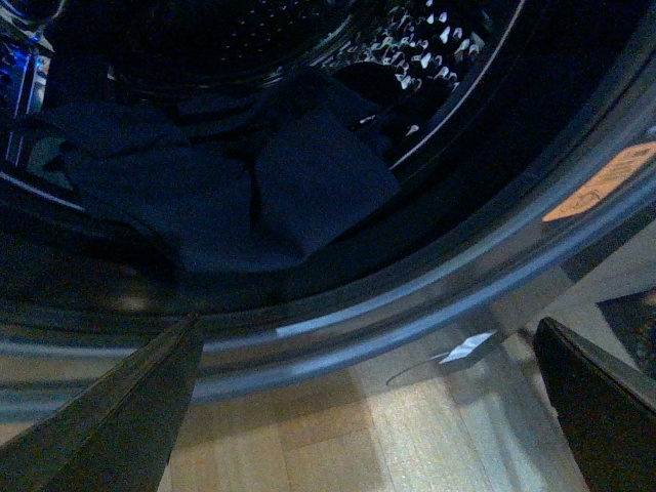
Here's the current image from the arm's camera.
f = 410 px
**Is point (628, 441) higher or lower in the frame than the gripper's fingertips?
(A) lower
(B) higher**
(A)

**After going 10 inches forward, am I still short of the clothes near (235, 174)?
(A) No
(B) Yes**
(A)

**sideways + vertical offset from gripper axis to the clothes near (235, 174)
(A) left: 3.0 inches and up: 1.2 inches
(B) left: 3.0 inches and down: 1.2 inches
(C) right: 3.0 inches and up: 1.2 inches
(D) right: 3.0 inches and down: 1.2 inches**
(B)

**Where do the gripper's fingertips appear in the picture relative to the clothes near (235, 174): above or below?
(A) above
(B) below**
(B)

